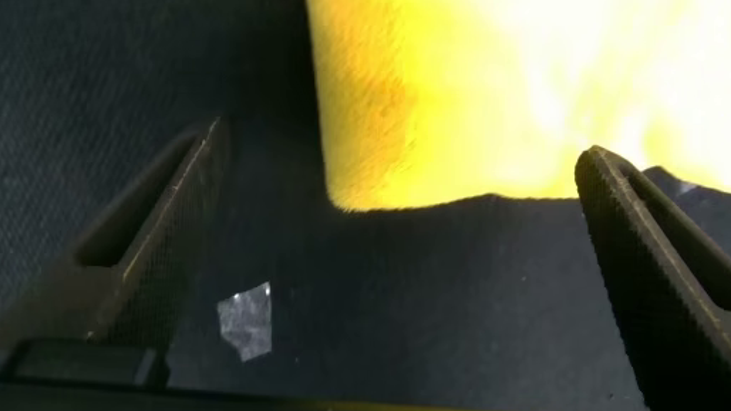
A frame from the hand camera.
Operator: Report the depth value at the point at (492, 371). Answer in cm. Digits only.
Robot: 21.3
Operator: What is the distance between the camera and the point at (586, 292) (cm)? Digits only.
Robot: 23.2
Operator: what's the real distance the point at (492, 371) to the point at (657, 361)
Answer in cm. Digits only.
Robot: 13.3
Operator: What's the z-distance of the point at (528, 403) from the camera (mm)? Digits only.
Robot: 232
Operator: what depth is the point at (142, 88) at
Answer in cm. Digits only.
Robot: 11.9
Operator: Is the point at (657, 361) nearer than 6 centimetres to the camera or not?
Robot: no
